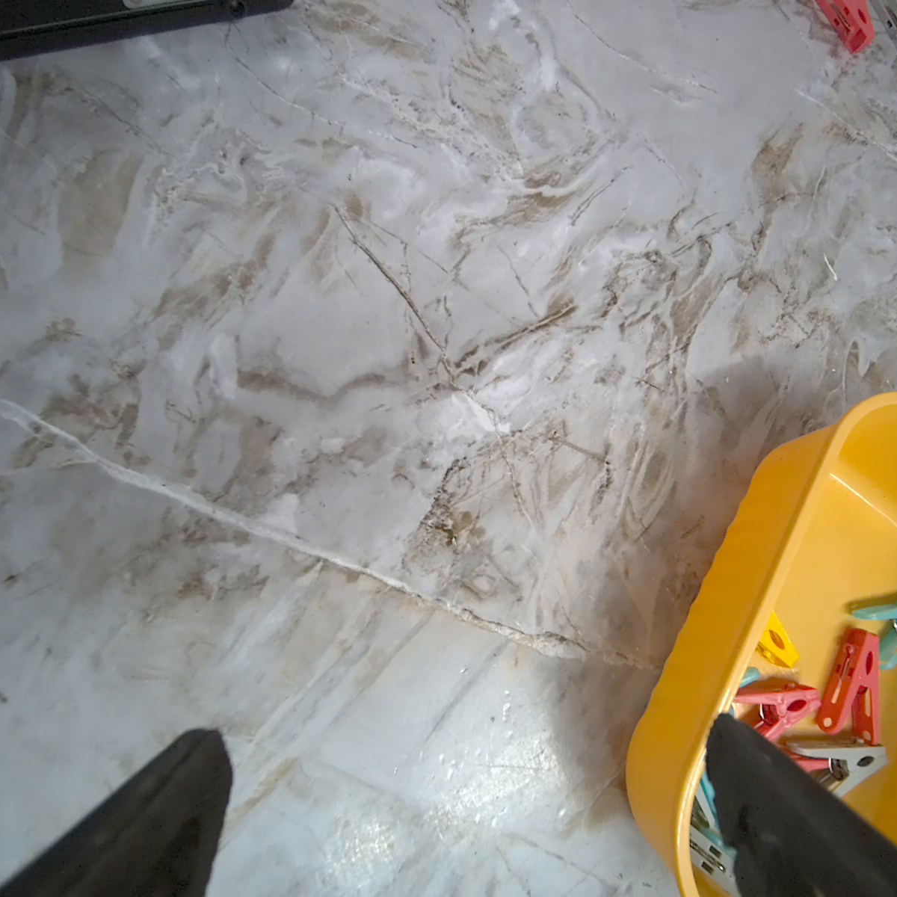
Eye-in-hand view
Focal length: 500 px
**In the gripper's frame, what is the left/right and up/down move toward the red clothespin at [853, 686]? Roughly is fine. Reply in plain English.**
Move the gripper 0.21 metres right and 0.13 metres down.

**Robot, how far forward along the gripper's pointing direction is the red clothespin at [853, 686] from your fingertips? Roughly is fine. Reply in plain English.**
About 0.13 metres.

